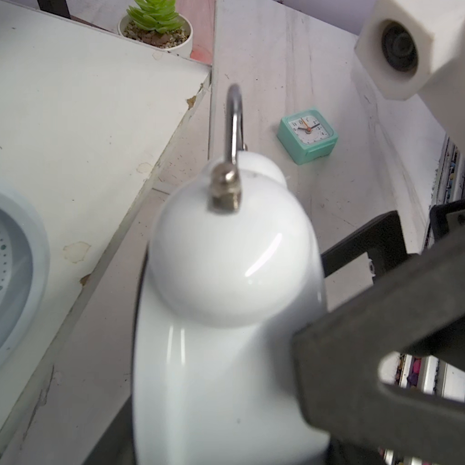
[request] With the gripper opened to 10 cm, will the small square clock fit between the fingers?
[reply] yep
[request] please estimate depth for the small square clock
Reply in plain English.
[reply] Seen from the camera, the small square clock lies at a depth of 41.8 cm.
